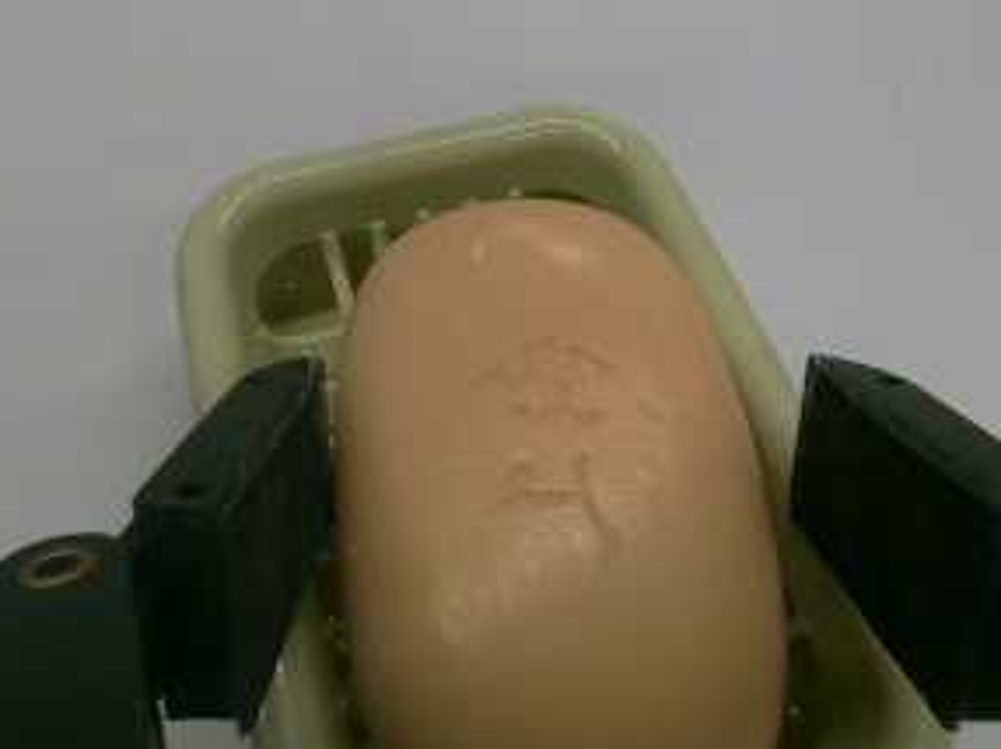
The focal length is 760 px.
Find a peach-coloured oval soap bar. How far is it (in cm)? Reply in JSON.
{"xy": [561, 593], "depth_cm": 7.3}
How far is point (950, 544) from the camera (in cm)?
6.9
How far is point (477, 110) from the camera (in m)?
0.179
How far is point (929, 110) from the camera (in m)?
0.184
